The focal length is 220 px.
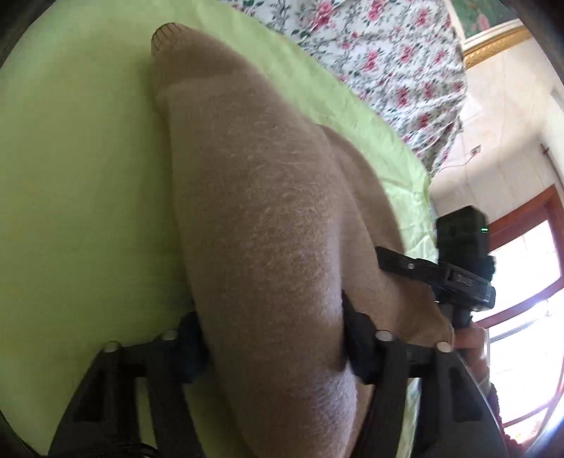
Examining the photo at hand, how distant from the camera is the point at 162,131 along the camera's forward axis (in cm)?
11.6

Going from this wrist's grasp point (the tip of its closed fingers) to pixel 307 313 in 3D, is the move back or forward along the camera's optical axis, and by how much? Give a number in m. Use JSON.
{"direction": "back", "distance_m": 0.049}

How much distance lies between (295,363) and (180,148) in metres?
0.111

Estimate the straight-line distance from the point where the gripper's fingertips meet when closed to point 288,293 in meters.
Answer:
0.050

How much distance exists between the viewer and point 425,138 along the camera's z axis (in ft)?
1.781

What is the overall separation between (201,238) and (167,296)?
0.133 feet

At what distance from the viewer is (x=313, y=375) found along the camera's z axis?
2.91 inches

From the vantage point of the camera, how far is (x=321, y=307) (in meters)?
0.085

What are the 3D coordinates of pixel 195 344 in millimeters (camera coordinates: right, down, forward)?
(-33, 44, 75)

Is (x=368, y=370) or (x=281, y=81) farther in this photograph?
(x=281, y=81)

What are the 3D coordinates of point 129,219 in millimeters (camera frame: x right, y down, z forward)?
(-76, -8, 92)

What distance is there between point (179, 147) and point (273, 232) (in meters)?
0.064

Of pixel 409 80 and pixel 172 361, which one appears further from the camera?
pixel 409 80

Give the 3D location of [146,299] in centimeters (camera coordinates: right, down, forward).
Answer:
(-6.5, 3.1, 8.9)

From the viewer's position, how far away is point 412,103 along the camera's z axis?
1.341 ft

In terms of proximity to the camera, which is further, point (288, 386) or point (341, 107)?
point (341, 107)

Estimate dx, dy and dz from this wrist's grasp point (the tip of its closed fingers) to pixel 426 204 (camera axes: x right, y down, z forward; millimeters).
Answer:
(524, -148, 503)

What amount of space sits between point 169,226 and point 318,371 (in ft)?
0.335

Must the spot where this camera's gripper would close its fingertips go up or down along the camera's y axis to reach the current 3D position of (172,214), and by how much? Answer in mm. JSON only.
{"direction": "up", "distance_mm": 47}

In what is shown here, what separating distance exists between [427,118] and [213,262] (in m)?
0.711

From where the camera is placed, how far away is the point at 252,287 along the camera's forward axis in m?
0.081

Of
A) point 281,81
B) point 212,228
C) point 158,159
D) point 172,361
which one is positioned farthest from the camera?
point 281,81

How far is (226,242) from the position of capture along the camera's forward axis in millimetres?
83

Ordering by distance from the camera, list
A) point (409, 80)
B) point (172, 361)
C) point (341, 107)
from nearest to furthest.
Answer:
point (172, 361), point (341, 107), point (409, 80)

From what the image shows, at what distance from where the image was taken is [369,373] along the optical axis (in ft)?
0.203

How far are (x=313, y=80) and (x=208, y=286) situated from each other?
315mm

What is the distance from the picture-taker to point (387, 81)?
1.126 ft
